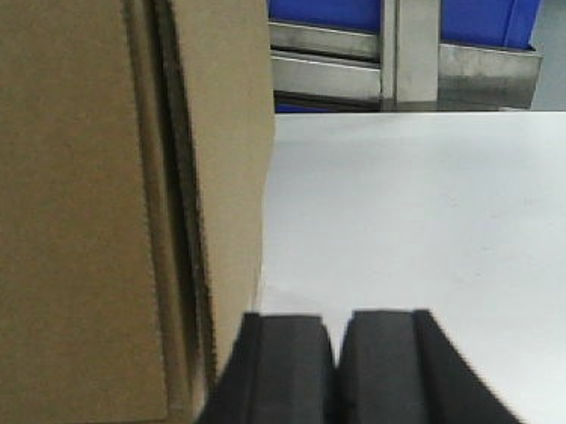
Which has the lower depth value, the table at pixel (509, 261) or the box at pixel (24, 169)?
The box
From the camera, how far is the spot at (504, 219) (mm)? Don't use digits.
Five hundred sixty-nine millimetres
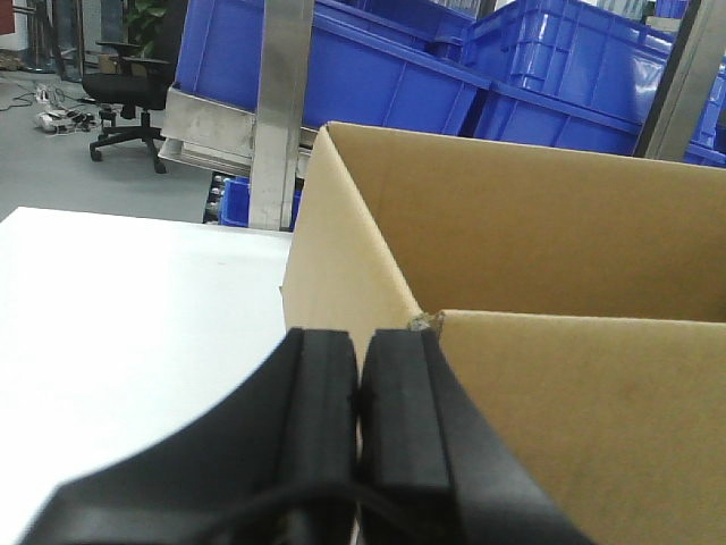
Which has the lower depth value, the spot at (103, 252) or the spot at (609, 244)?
The spot at (609, 244)
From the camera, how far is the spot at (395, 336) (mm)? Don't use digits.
One hundred millimetres
